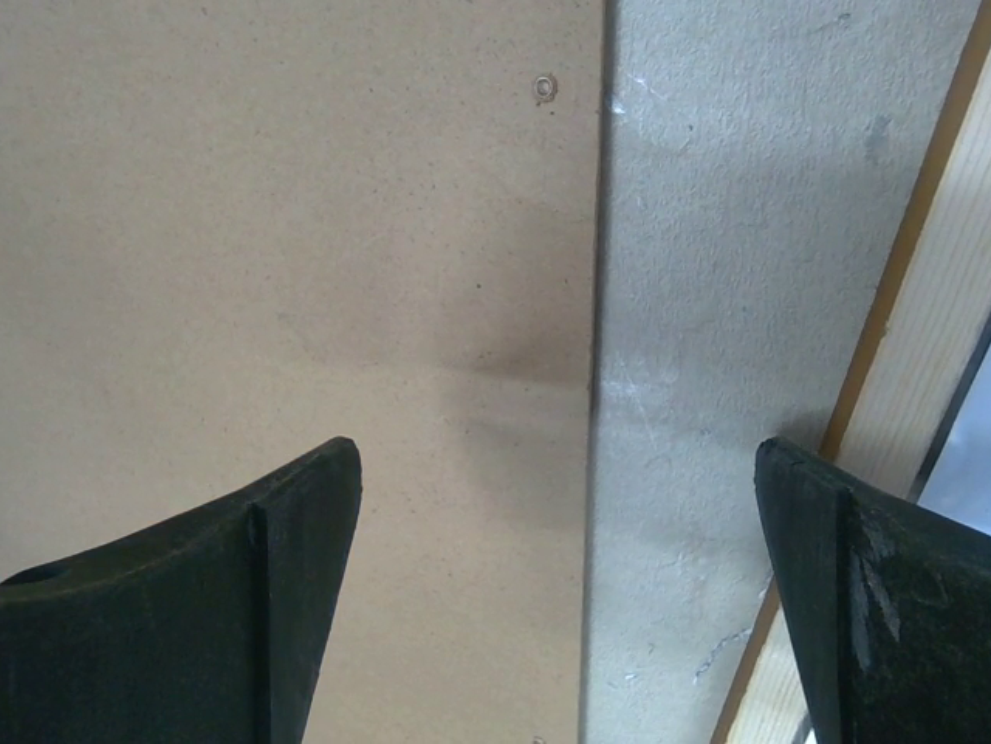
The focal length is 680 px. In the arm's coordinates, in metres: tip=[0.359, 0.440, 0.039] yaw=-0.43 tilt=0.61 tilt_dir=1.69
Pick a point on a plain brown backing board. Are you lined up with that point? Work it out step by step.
Plain brown backing board: pixel (245, 197)
Going straight down, the gripper lands at: (588, 413)
Gap right in the picture ≈ -0.093 m
Gap up in the picture ≈ 0.049 m
Picture right, in the arm's axes = (cos(yaw), sin(yaw)) = (cos(-0.43), sin(-0.43)) = (0.909, -0.417)
Picture up, in the arm's axes = (-sin(yaw), cos(yaw)) = (0.417, 0.909)
Move = gap right × picture right + gap up × picture up = -0.093 × (0.909, -0.417) + 0.049 × (0.417, 0.909) = (-0.064, 0.083) m
Goal = tip + move = (0.359, 0.440) + (-0.064, 0.083) = (0.295, 0.523) m
Length of the move = √((-0.064)² + 0.083²) = 0.105 m
Lined up (within 0.02 m)? 0.105 ≥ 0.02, so no
